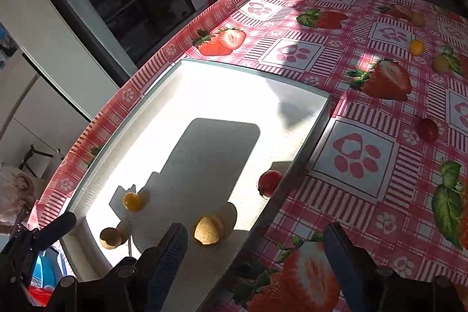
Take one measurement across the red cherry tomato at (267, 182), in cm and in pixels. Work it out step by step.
Physical size ≈ 2.3 cm
Edges: (261, 195), (275, 170)
Size in pixels = √((275 − 261)² + (195 − 170)²) = 29 px
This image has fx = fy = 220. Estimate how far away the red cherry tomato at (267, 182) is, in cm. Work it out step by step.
Distance = focal length × physical size / size in pixels = 220 × 2.3 / 29 = 17.4 cm
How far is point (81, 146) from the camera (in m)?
0.226
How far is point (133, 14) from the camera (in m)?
1.242
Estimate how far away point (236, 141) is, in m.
0.221
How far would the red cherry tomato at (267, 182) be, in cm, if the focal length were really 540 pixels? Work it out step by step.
Distance = focal length × physical size / size in pixels = 540 × 2.3 / 29 = 42.8 cm
